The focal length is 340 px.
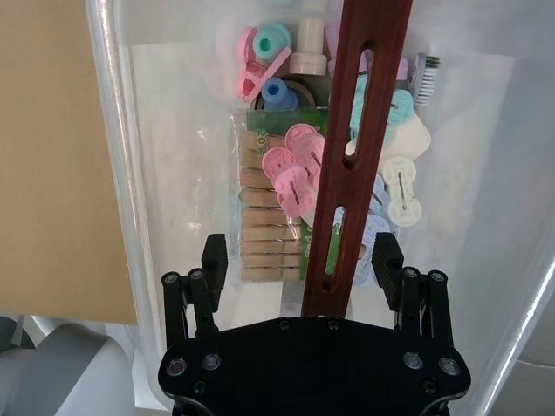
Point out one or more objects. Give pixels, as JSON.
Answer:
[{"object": "handle", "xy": [366, 78]}, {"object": "basket", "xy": [113, 130]}]

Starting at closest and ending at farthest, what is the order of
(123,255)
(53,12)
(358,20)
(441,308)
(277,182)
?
1. (358,20)
2. (441,308)
3. (277,182)
4. (53,12)
5. (123,255)

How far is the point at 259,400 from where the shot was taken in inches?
3.88

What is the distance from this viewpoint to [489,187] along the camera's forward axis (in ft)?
0.964

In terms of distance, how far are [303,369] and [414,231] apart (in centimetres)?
24.2

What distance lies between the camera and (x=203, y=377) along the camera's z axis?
105mm

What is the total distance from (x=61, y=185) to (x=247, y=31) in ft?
0.914

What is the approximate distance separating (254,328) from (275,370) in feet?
0.061

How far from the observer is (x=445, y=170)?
0.955 feet

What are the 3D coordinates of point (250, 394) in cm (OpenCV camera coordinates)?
(-0.8, 5.5, 10.0)

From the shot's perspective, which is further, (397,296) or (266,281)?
(266,281)

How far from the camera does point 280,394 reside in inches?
3.94

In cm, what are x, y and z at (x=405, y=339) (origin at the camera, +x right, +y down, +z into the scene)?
(4.4, 4.5, 11.6)

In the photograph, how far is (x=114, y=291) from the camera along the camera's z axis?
1.446 ft

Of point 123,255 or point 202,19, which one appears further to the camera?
point 123,255

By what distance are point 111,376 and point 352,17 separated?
1.943 feet

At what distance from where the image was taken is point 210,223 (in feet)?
1.082

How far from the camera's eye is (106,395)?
1.674ft
